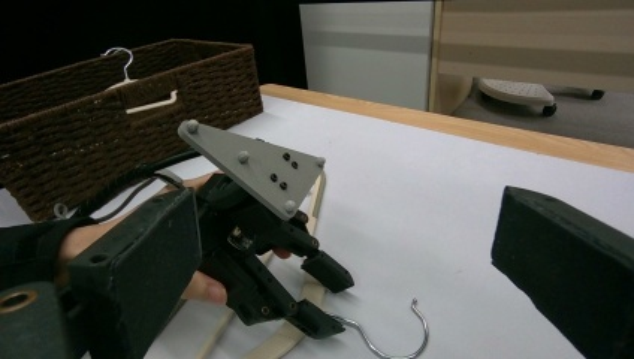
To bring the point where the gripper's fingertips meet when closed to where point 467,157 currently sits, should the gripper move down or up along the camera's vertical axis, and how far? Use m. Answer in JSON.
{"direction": "up", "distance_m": 0.033}

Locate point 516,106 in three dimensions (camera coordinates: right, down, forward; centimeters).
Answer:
(109.5, -39.5, 176.4)

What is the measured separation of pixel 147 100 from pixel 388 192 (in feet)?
1.125

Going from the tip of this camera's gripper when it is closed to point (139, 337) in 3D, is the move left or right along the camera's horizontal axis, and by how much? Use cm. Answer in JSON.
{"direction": "left", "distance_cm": 4.3}

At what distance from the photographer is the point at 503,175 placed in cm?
36.6

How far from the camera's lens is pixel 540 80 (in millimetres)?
1248

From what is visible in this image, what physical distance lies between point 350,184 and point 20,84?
570 millimetres

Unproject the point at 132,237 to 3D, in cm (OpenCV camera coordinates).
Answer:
(-3.7, 1.2, 6.5)

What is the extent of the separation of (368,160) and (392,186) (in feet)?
0.209

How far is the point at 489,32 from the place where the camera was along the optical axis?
4.165ft

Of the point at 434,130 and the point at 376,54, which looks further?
the point at 376,54

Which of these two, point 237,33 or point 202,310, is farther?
point 237,33

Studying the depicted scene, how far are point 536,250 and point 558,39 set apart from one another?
1437 millimetres

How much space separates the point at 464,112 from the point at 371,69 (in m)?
0.594

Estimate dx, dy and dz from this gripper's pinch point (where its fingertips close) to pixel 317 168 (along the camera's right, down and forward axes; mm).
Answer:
(-8, -13, 93)

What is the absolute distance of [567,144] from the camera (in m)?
0.432

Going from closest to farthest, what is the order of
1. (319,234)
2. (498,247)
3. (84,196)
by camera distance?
(498,247)
(319,234)
(84,196)

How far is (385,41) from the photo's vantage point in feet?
4.972

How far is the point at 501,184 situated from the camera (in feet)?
1.163

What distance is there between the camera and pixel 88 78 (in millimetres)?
596

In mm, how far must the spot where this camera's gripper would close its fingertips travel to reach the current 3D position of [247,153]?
71

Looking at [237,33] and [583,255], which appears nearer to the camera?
[583,255]

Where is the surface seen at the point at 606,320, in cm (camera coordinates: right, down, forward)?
(5.7, 2.8, 6.3)

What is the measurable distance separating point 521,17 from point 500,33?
8.4 cm

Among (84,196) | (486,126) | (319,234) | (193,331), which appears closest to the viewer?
(193,331)

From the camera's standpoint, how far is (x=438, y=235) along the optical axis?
1.008 ft

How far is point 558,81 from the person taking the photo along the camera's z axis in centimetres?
121.3
